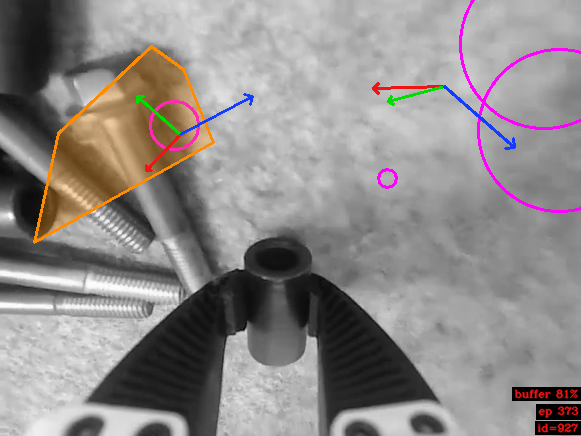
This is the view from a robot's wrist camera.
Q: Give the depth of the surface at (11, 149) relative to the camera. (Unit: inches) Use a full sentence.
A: In this image, the depth of the surface at (11, 149) is roughly 3.9 inches.
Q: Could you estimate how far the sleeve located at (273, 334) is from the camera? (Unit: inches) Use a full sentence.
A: Measured from the camera, the sleeve located at (273, 334) is 4.6 inches away.
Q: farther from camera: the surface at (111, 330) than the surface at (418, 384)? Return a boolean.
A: true
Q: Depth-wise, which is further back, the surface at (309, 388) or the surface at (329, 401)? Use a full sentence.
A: From the camera's viewpoint, the farther of the surface at (309, 388) and the surface at (329, 401) is the surface at (309, 388).
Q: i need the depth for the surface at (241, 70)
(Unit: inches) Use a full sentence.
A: In camera coordinates, the surface at (241, 70) has a depth of 3.8 inches.
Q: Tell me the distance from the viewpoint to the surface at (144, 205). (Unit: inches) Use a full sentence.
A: Looking through the camera, the surface at (144, 205) is about 4.2 inches away.
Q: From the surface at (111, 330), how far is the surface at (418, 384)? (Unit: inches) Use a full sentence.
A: The Euclidean distance from the surface at (111, 330) to the surface at (418, 384) measures 4.5 inches.
